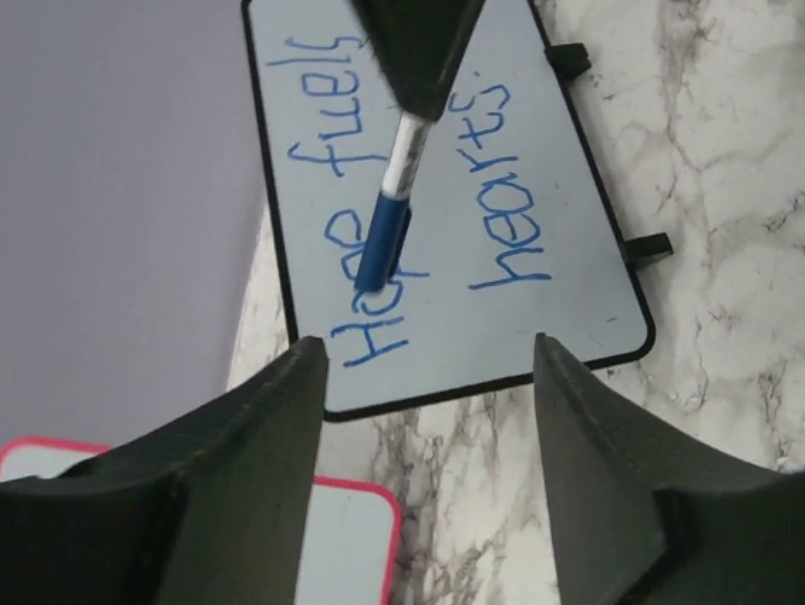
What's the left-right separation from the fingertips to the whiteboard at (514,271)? 1.6 inches right
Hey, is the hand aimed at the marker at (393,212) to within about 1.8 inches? yes
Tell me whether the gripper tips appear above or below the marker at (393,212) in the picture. below
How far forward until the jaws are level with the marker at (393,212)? about 2.7 inches
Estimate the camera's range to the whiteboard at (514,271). about 14.5 inches
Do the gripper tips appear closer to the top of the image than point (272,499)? yes
